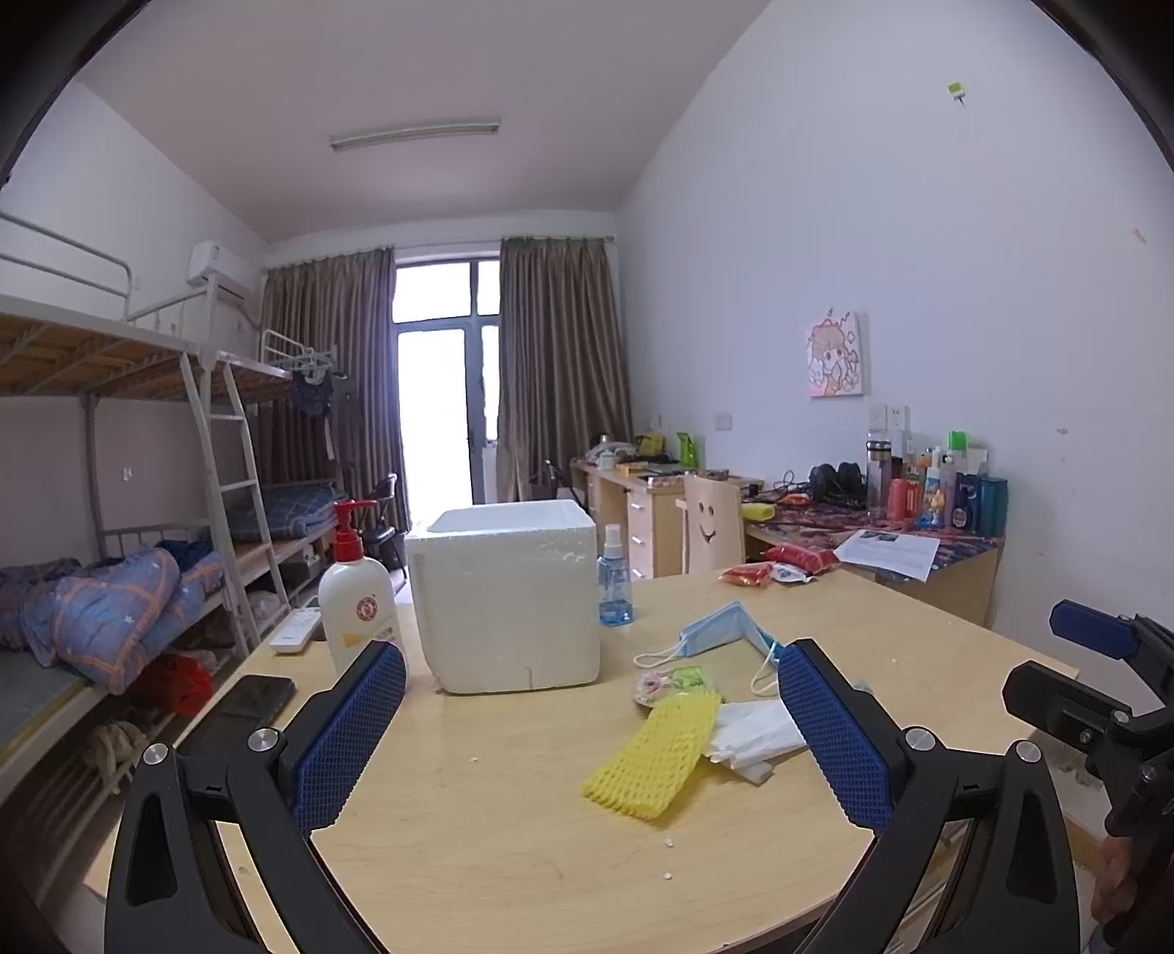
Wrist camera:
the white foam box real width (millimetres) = 169
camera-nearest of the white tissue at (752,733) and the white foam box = white tissue
